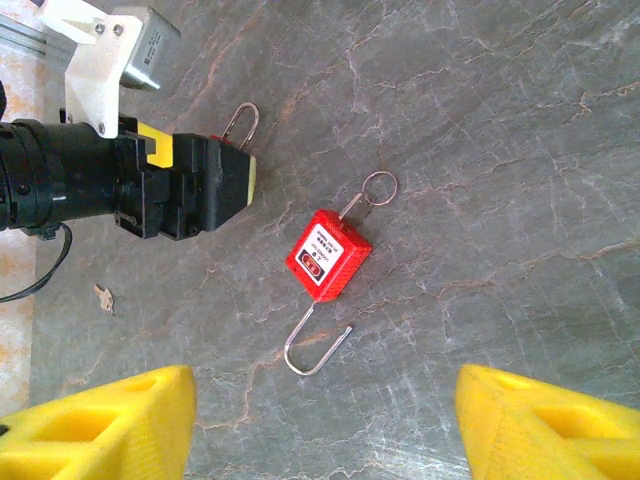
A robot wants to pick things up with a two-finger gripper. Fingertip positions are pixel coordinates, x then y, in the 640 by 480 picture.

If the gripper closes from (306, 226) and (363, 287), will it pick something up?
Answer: Yes

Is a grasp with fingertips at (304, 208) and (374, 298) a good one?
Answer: Yes

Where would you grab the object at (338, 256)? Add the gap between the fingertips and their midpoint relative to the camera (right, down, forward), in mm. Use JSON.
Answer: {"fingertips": [[297, 221], [380, 289]], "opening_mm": 79, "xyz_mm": [7, 10, 253]}

